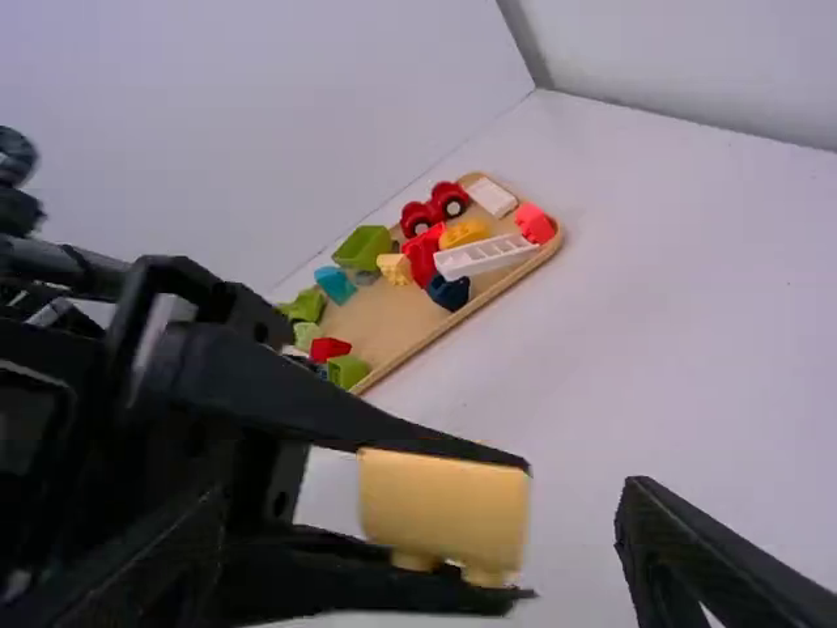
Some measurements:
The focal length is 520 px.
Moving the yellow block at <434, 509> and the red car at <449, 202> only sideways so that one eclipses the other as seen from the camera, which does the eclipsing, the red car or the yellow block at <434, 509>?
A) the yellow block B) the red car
A) the yellow block
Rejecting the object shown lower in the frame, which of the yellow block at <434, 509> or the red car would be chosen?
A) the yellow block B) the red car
B) the red car
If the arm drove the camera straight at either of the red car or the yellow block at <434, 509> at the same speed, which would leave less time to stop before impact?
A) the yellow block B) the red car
A) the yellow block
